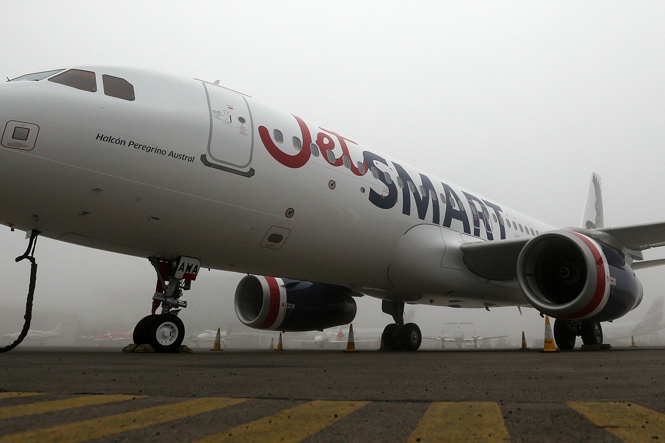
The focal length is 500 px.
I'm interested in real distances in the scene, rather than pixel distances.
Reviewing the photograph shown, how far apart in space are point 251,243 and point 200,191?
115cm

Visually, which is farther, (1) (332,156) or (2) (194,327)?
(2) (194,327)

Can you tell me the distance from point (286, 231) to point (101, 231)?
2406 mm

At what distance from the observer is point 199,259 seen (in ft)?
22.9

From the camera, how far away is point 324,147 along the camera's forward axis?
7.62m

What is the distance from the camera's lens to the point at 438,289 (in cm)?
980

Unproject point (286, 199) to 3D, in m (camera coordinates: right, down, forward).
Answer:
(-0.64, -0.31, 6.82)

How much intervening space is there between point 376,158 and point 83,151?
488 centimetres

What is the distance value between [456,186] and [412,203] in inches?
107

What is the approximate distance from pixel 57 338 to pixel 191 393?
5078 cm

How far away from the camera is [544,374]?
166 inches

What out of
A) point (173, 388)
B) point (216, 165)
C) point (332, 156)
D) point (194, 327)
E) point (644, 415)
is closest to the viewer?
point (644, 415)

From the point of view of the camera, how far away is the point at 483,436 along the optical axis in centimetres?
172

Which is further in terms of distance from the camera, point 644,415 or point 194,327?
point 194,327

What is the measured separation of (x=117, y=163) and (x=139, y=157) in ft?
0.82

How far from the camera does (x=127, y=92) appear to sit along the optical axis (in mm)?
5796

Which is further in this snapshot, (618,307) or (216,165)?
(618,307)

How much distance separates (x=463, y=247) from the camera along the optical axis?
960 centimetres

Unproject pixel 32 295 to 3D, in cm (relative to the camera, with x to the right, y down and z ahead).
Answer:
(-336, 83, 543)

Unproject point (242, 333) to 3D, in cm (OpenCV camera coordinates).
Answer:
(-995, 1227, 5421)

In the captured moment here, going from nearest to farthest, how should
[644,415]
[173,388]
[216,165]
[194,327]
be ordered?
1. [644,415]
2. [173,388]
3. [216,165]
4. [194,327]

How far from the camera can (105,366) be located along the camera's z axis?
14.2 feet

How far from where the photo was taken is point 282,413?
6.98ft
